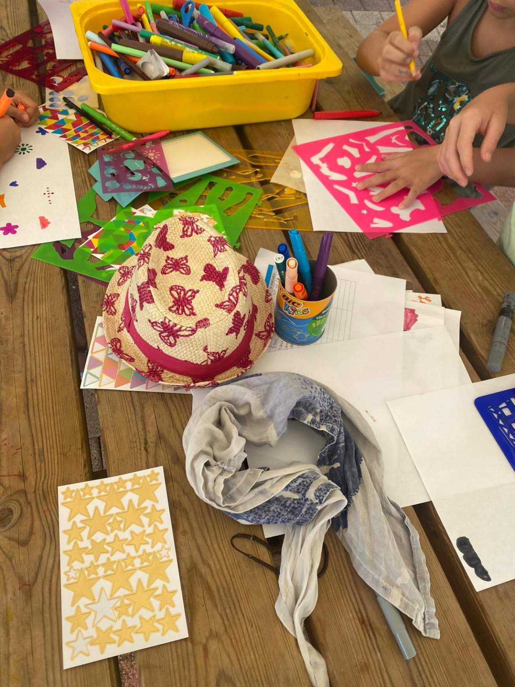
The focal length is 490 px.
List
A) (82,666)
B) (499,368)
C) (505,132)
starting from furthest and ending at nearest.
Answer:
(505,132) → (499,368) → (82,666)

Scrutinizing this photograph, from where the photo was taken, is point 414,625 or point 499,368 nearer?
point 414,625

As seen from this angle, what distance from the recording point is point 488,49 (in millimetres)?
1038

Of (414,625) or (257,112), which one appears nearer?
(414,625)

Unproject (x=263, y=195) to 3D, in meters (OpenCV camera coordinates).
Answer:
(0.01, -0.25, 0.83)

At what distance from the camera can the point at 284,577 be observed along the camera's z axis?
0.50 meters

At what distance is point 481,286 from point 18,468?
696 millimetres

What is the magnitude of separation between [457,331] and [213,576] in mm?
475

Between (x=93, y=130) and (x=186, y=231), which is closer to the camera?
(x=186, y=231)

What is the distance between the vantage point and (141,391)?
2.02 feet

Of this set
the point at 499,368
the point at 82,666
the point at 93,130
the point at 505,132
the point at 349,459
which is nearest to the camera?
the point at 82,666

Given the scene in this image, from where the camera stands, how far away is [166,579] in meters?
0.50

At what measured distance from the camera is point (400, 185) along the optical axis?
0.84 m

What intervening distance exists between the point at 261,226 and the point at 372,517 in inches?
18.9

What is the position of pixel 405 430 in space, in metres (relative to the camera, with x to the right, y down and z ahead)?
(0.19, 0.11, 0.62)

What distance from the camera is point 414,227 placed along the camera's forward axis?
0.83m

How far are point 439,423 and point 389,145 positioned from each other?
1.86 ft

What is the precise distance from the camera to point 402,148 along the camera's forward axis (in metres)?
0.92

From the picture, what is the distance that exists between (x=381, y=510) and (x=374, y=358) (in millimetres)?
215

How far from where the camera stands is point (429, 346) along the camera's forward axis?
2.27 feet

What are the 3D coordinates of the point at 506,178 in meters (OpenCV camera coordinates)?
(0.48, -0.32, 0.94)

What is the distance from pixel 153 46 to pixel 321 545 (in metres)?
0.84

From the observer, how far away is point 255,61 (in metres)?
0.88
